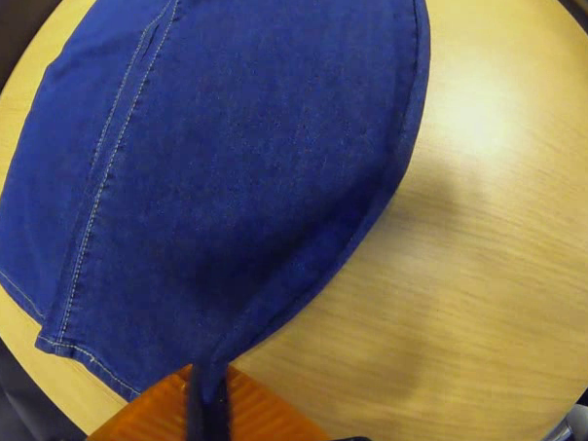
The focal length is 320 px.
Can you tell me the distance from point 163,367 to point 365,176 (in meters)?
0.138

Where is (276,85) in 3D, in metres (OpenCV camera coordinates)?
(-0.004, -0.070, 0.131)

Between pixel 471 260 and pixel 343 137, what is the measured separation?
2.83 inches

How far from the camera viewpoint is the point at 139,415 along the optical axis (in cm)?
7.0

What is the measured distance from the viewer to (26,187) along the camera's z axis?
19.3 cm

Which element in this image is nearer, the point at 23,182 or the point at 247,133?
the point at 247,133

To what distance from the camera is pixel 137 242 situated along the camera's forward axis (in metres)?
0.143

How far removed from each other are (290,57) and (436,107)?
0.071m

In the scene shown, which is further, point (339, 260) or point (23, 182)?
point (23, 182)

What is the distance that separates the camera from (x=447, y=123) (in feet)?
0.364

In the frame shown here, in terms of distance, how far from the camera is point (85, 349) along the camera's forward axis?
14.5cm

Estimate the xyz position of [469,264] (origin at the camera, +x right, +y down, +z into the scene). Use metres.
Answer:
(0.066, 0.017, 0.101)

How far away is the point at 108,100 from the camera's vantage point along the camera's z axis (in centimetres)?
16.9

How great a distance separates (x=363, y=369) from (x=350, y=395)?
14 millimetres

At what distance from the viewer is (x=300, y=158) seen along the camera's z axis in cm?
12.4

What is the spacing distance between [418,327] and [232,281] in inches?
3.11

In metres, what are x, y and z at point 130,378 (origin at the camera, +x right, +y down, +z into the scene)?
(-0.085, 0.101, 0.135)

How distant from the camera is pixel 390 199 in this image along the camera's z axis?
0.377 ft

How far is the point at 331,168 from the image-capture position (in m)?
0.119
